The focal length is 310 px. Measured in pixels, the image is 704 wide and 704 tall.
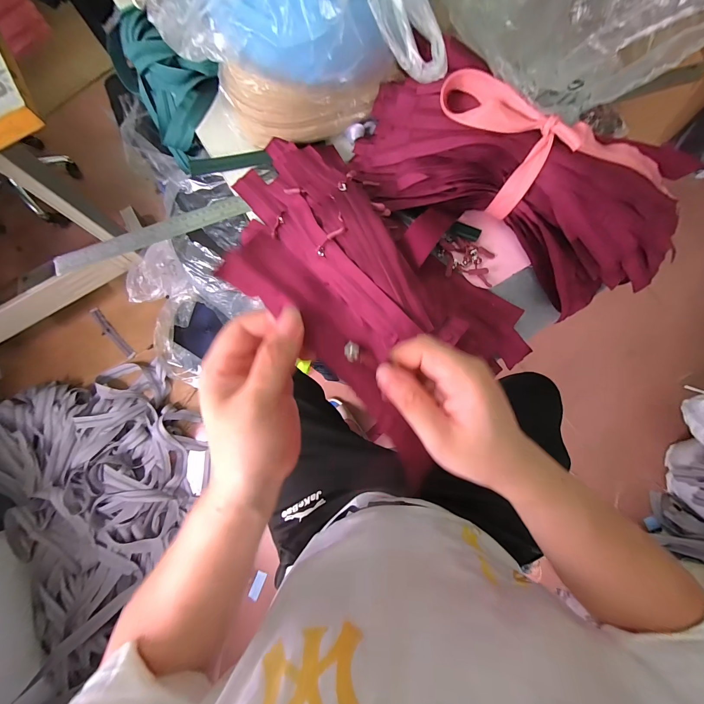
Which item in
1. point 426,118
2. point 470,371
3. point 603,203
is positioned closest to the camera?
point 470,371

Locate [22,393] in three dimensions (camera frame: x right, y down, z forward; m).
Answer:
(-1.079, 0.135, 1.000)

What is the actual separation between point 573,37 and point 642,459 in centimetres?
124.0

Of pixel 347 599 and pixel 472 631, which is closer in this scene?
pixel 472 631

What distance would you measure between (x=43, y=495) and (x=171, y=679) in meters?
1.086

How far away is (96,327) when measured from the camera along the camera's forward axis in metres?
1.154

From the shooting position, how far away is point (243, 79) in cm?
36.5

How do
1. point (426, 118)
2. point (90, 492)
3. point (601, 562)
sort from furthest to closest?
point (90, 492), point (426, 118), point (601, 562)

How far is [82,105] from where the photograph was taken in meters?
1.279

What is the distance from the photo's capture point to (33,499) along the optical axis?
92.6 cm

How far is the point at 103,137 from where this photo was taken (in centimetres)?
131.7

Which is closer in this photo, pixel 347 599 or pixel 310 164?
pixel 347 599

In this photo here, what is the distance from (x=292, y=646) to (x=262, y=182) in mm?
525

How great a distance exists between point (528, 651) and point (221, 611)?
24.9 centimetres

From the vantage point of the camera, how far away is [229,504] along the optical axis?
0.208m

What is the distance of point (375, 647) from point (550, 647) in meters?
0.132

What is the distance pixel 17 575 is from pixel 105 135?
166.1 centimetres

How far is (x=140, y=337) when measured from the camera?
4.149 ft

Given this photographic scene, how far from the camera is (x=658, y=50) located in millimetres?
351

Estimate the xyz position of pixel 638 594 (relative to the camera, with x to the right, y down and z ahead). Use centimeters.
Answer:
(22.9, 19.4, 24.4)

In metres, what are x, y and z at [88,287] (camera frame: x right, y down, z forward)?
(-0.941, -0.229, 1.090)

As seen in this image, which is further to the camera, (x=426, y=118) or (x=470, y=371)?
(x=426, y=118)

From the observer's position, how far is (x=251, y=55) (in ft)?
1.074
